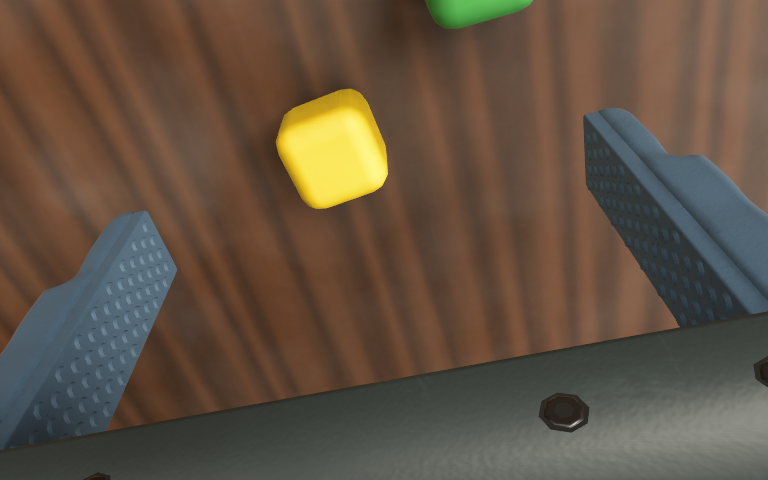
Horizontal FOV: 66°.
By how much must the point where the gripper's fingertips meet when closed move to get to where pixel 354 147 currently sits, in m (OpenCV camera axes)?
(-0.003, -0.013, 0.001)

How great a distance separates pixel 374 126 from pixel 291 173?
2.6 cm

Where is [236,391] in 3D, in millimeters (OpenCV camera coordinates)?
(-59, 60, 235)

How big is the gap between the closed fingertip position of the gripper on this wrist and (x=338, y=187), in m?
0.011

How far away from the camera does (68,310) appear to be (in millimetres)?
119

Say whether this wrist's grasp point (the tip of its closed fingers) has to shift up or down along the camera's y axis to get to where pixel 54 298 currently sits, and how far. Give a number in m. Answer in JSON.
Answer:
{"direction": "down", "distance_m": 0.023}

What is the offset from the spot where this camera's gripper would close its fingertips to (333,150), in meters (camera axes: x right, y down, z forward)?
(-0.008, -0.012, 0.001)

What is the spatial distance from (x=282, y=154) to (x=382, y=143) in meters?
0.029

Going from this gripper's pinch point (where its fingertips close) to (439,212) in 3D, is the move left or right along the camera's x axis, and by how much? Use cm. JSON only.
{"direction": "right", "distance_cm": 2.3}

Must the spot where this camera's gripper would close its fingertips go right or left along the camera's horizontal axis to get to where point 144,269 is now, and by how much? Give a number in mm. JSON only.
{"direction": "left", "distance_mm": 54}

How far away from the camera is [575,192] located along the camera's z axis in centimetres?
19.0

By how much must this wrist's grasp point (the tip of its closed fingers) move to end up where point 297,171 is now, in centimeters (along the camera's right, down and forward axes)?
(-1.8, -0.7, 0.4)

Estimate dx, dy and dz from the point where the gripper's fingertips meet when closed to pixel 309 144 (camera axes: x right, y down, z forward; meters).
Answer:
(-0.015, -0.013, 0.000)

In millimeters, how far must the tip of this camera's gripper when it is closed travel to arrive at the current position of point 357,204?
38

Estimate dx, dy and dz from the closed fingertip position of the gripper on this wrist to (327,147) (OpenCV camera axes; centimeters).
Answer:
(-1.0, -1.3, 0.0)

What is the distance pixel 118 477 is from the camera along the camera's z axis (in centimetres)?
6.4

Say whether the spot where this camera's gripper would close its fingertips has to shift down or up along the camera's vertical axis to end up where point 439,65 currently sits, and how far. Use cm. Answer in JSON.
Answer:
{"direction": "up", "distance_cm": 3.8}

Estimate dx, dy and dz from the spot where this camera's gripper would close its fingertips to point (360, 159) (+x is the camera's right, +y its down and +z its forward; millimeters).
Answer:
(-2, -10, 3)

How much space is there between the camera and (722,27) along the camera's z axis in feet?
0.533

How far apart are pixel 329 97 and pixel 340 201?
2.8cm
